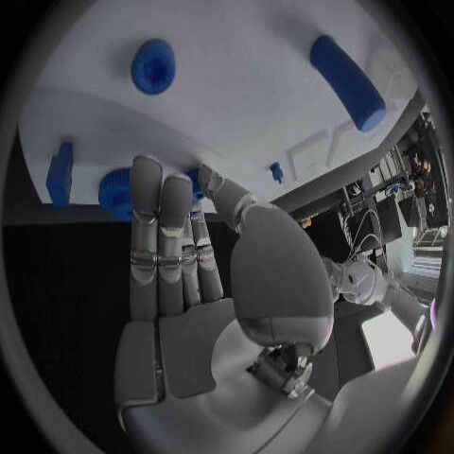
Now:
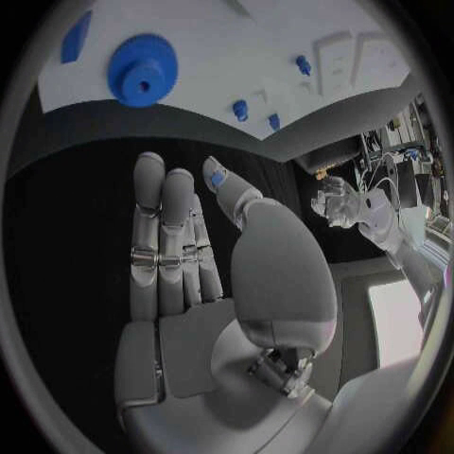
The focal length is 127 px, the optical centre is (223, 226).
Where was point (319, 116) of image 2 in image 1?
[297, 190]
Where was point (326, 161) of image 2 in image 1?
[310, 211]
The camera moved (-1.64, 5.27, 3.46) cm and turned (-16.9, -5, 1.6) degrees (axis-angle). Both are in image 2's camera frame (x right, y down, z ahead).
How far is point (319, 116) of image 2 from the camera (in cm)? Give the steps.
Match in image 1: (297, 190)
Lens distortion: too large to triangulate
Depth ~ 22.2 cm
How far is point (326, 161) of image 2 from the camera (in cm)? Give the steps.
Match in image 1: (310, 211)
Lens distortion: too large to triangulate
Depth ~ 95.9 cm
